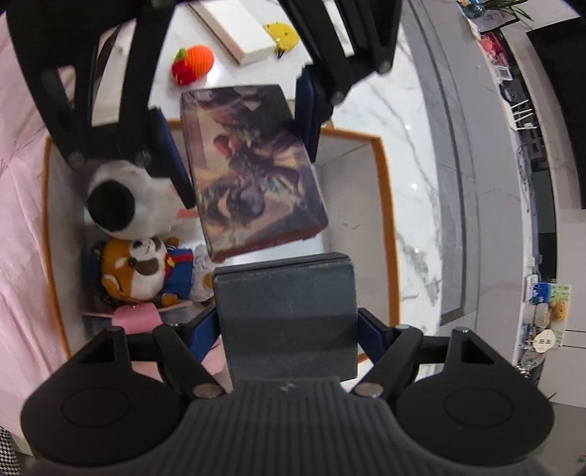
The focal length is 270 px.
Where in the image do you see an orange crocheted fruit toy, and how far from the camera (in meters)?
(194,64), 0.234 meters

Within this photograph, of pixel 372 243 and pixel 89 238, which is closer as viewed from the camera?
pixel 89 238

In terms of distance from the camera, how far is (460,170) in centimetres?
127.5

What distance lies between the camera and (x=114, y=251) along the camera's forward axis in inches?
7.66

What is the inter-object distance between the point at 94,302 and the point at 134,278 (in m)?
0.074

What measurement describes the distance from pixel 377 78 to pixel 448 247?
1052mm

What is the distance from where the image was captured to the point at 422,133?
0.451 metres

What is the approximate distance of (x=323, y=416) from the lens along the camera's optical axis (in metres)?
0.046

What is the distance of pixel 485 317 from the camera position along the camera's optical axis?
4.265 feet

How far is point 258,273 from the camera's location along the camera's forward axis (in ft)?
0.380

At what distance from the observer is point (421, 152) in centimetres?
44.6

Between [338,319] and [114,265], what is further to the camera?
[114,265]

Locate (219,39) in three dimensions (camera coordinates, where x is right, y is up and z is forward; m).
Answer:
(-0.086, 0.272, 0.270)

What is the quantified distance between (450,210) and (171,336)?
4.728 feet

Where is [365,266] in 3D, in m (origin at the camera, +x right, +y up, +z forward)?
(0.091, -0.020, 0.302)

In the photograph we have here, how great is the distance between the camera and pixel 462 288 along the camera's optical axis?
1259 millimetres

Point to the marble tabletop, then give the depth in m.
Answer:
(370,106), 0.388 m

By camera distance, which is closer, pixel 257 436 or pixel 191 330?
pixel 257 436

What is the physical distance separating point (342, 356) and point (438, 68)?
1.940 metres
